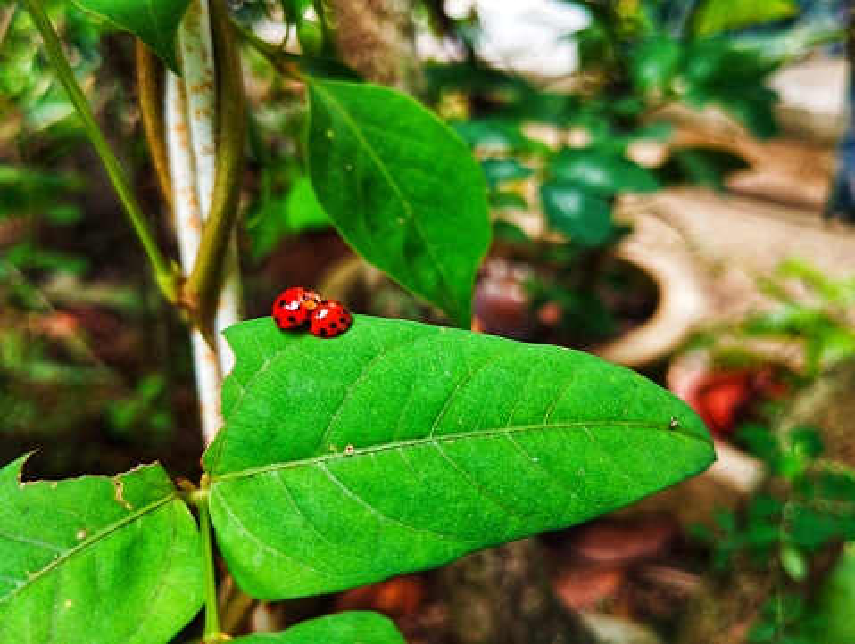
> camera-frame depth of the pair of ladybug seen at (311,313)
17.0 cm
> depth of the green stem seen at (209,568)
15.8 cm
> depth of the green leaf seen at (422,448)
15.9 cm
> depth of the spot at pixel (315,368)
16.3 cm
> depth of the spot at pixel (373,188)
20.1 cm
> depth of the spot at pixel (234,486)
16.0 cm
